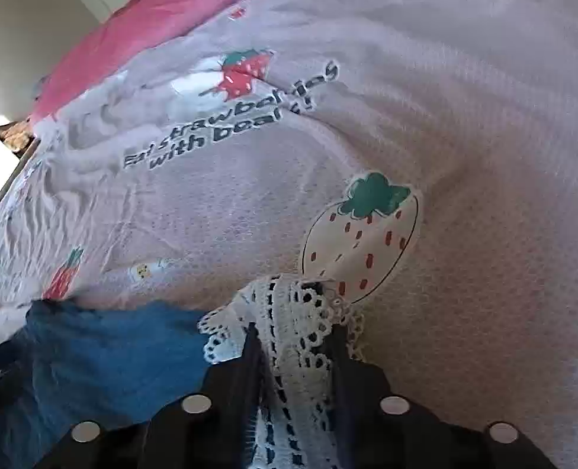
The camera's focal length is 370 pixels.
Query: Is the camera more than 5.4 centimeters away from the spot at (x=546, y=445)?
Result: yep
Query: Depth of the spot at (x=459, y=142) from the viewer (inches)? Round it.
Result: approx. 7 inches
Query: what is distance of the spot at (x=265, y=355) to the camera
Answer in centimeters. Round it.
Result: approx. 11 centimeters
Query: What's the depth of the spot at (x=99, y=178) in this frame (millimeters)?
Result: approx. 394 millimeters
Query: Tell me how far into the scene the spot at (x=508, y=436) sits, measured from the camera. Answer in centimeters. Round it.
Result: approx. 6 centimeters
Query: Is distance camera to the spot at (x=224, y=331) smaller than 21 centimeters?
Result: yep
